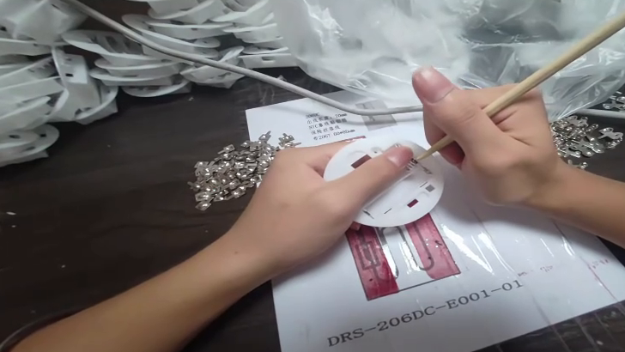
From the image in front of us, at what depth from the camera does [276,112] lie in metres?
0.288

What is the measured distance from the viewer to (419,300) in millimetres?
144

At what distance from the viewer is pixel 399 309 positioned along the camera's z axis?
14.6cm

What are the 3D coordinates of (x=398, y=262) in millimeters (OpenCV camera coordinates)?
(52, 73, 162)

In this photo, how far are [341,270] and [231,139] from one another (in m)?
0.191

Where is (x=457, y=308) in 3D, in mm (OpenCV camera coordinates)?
(80, 102, 134)

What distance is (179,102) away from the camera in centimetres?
34.1

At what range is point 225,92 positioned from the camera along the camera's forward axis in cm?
33.5

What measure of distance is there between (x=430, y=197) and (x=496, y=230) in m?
0.060

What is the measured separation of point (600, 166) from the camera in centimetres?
15.2

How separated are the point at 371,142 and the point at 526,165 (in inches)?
3.29

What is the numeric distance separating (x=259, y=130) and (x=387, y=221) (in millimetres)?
180

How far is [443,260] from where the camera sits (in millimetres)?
152

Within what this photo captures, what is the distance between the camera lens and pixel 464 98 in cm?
9.5

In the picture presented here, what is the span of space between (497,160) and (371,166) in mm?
62

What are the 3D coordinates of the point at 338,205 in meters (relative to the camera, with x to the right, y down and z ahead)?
(0.012, 0.018, 0.129)

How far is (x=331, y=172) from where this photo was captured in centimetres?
15.4
